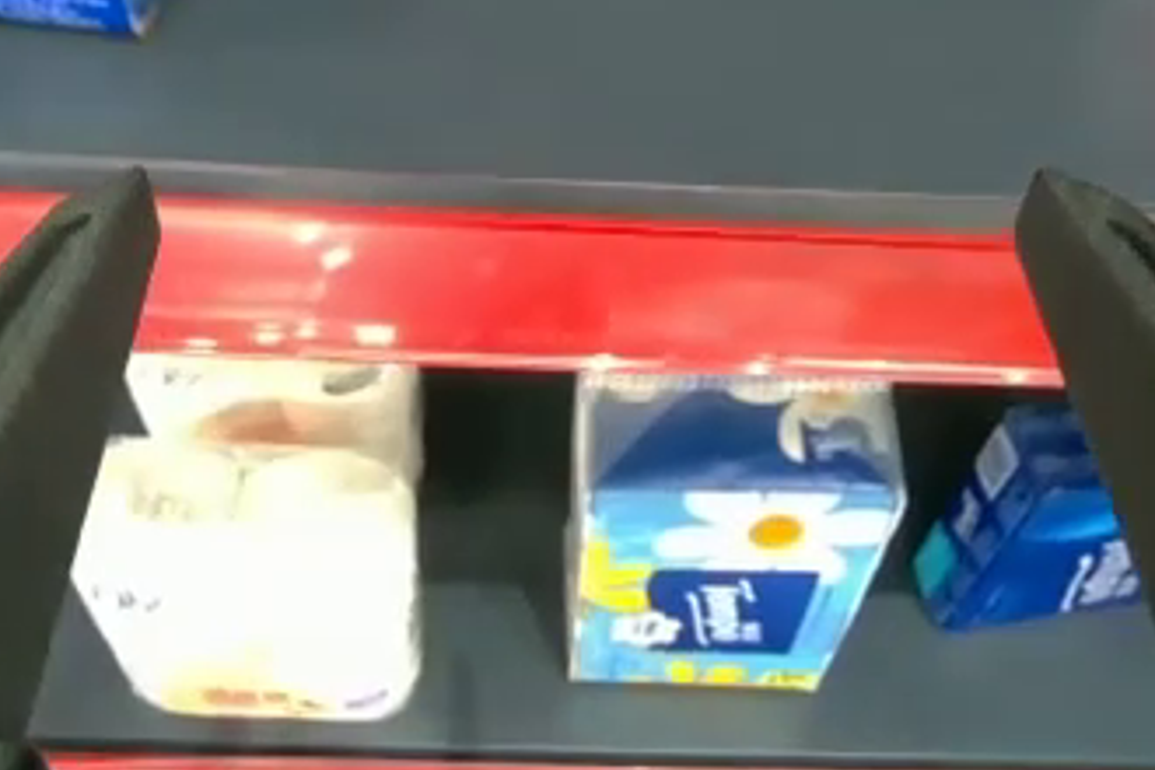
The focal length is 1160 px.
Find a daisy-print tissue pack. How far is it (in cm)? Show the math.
Pixel: (733, 463)
Edges: (575, 528), (887, 535)
Size in the image = √((887 − 575)² + (535 − 528)²) = 312 px
Physical size ≈ 13.7 cm
Distance from the camera = focal length × physical size / size in the image = 1160 × 13.7 / 312 = 50.9 cm
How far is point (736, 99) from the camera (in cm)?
31.8
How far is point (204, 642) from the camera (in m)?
0.553
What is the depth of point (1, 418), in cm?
9.0
